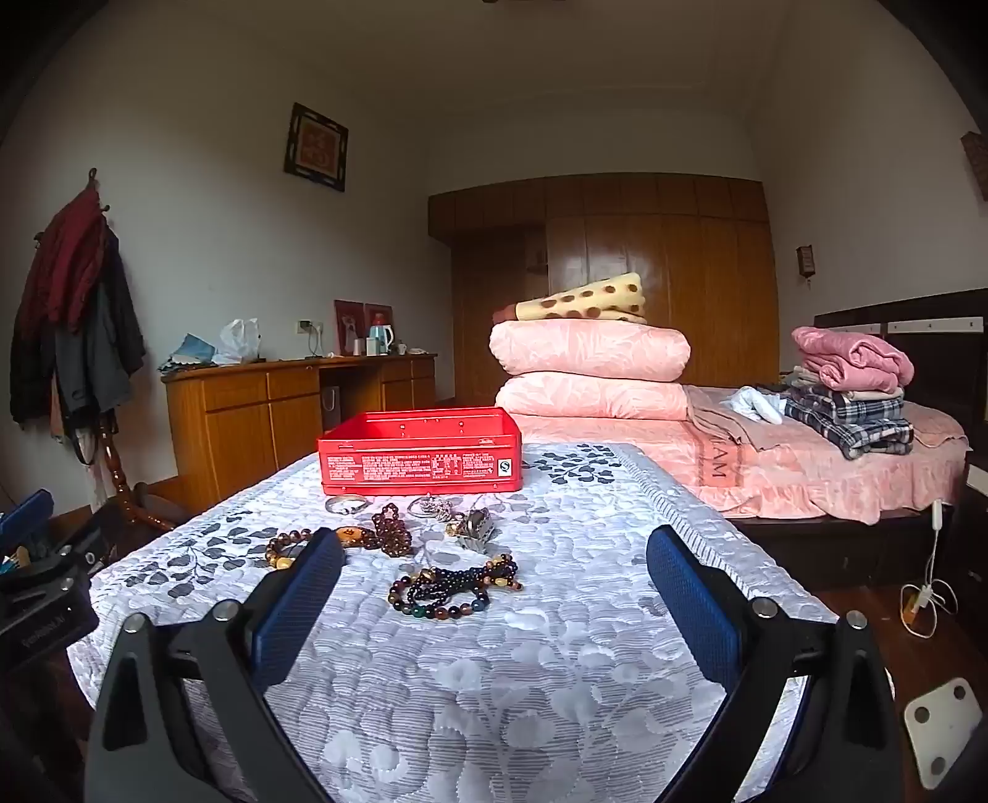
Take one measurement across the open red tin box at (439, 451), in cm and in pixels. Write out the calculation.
Real span ≈ 23.9 cm
Edges: (319, 456), (521, 448)
Span in the image = sqrt((521 - 319)^2 + (456 - 448)^2) = 202 px
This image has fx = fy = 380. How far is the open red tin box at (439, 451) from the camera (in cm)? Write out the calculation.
Depth = focal length * real span / span in the image = 380 * 23.9 / 202 = 45.0 cm
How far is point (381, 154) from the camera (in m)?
2.928
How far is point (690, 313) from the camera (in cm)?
318.0
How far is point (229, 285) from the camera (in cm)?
174.7
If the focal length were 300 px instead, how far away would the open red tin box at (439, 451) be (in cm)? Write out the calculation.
Depth = focal length * real span / span in the image = 300 * 23.9 / 202 = 35.5 cm
